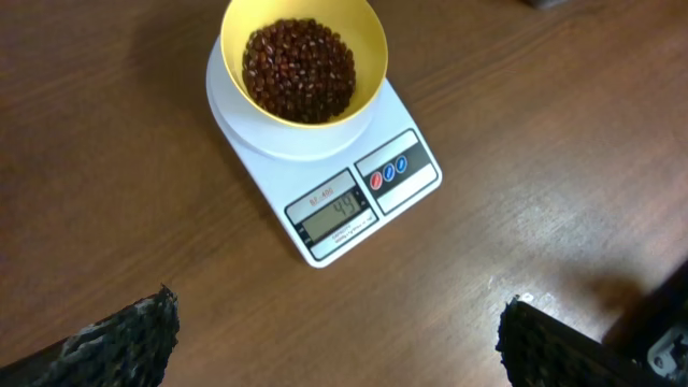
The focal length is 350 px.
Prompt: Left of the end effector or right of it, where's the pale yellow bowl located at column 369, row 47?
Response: right

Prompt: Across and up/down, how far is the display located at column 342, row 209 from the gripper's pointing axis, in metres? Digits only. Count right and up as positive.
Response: (-0.002, -0.075)

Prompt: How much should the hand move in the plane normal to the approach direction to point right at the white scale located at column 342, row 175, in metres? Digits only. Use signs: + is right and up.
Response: (-0.002, -0.049)

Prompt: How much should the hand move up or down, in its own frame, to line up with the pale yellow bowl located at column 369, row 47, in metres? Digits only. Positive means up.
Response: 0.055

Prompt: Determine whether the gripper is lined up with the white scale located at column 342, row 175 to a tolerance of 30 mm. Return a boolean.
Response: False

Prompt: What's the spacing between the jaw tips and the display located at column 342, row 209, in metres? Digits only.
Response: 0.214

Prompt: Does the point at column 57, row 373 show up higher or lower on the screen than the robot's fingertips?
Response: Lower

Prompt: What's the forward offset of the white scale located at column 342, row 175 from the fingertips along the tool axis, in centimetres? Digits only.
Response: 21.3

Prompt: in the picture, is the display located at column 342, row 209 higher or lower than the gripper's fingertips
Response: Higher

